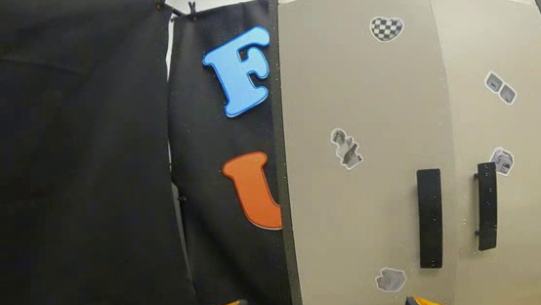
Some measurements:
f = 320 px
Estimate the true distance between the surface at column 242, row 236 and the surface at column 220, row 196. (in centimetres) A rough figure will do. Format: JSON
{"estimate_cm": 17}

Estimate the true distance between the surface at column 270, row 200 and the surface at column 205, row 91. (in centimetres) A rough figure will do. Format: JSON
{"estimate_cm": 51}

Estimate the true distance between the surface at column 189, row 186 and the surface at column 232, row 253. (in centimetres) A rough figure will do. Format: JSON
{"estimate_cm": 32}

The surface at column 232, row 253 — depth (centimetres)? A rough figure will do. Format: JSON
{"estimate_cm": 107}

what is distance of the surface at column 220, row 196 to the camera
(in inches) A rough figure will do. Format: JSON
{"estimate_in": 43}

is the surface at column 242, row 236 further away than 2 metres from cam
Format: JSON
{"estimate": false}

